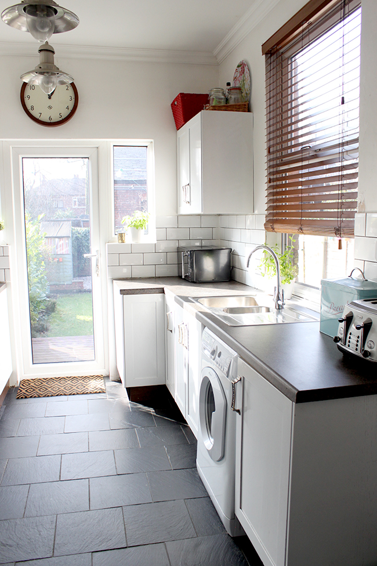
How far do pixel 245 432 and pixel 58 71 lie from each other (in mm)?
1807

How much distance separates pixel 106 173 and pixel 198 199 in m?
0.99

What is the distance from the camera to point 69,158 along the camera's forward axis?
382 cm

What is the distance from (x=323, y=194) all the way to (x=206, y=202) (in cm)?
104

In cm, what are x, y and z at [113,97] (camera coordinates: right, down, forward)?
(-60, -147, 367)

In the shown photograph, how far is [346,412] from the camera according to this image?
141cm

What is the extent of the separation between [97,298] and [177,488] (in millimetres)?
1980

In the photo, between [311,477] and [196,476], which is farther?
[196,476]

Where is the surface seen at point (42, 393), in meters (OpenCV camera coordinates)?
(-1.15, 0.87, 3.64)

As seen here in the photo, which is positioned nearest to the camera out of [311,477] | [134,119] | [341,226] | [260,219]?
[311,477]

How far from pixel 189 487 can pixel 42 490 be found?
2.48 ft

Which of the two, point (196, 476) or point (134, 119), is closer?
point (196, 476)

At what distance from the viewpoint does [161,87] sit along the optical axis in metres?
3.74

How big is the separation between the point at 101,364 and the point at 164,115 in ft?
7.11

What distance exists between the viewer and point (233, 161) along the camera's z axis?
318 cm

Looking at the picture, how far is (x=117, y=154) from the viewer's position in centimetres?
387

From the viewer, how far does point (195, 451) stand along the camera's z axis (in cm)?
274

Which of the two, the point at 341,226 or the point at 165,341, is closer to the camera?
the point at 341,226

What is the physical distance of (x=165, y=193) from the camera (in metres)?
3.85

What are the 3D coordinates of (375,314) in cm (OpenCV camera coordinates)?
(59, 10, 146)

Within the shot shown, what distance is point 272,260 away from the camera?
9.30 ft

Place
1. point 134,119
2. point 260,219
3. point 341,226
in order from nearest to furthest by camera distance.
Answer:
point 341,226
point 260,219
point 134,119

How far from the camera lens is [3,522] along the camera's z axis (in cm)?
212
